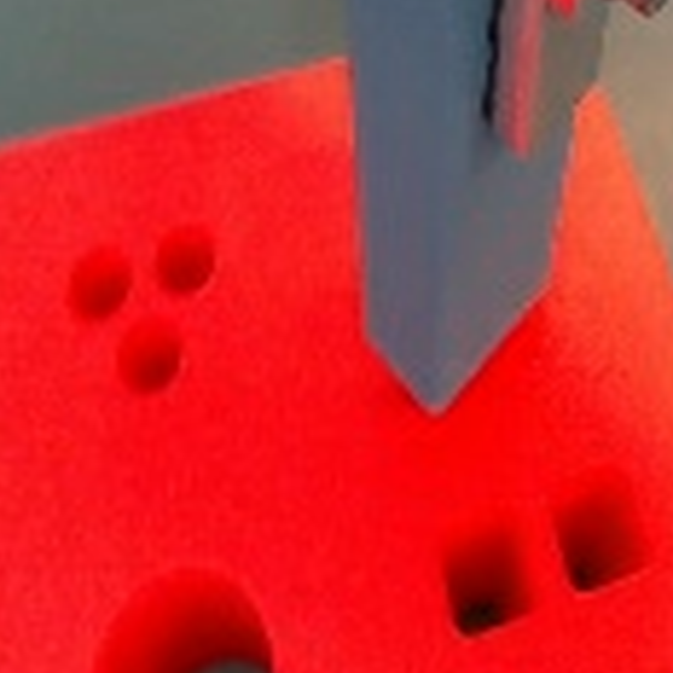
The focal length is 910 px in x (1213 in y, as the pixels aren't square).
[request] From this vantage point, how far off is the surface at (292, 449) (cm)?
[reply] Somewhere near 20.1 cm.
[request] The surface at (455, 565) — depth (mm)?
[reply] 203 mm from the camera.
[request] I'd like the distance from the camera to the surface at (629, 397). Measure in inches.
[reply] It's about 7.9 in away.
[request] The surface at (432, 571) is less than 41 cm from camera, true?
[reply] Yes.
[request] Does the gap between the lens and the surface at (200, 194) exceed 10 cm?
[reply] Yes.
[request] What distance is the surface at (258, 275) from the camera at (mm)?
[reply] Approximately 219 mm.
